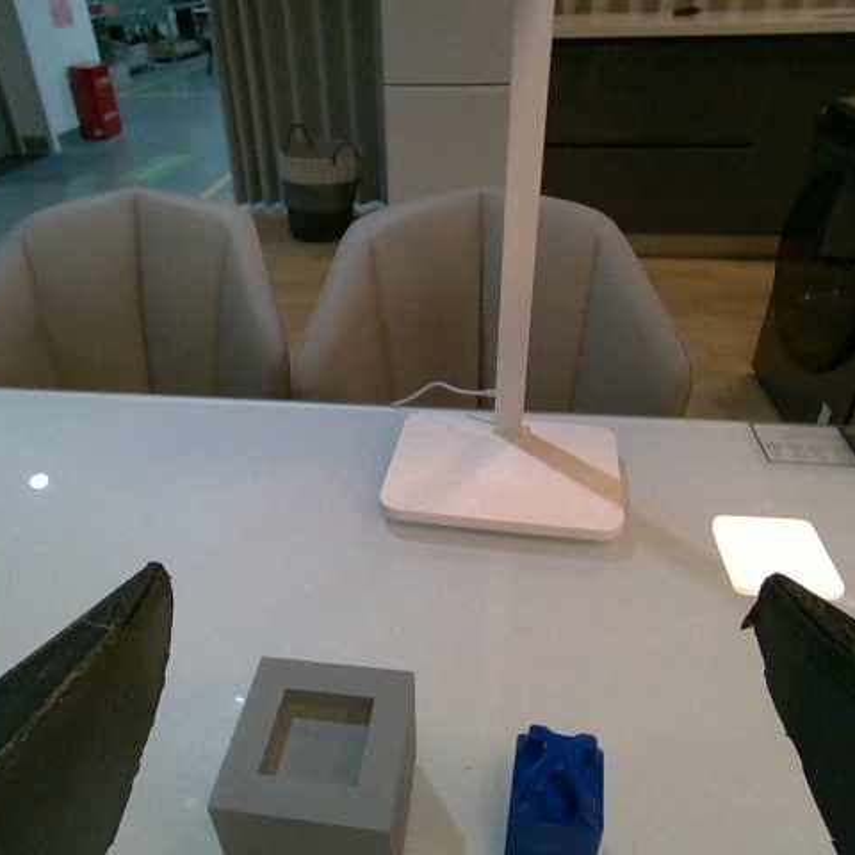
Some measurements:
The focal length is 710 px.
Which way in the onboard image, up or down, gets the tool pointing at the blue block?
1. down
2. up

1. down

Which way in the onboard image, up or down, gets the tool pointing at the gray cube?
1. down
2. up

1. down

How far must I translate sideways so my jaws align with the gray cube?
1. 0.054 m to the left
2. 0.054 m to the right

1. 0.054 m to the left

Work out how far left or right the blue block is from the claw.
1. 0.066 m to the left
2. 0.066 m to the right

2. 0.066 m to the right

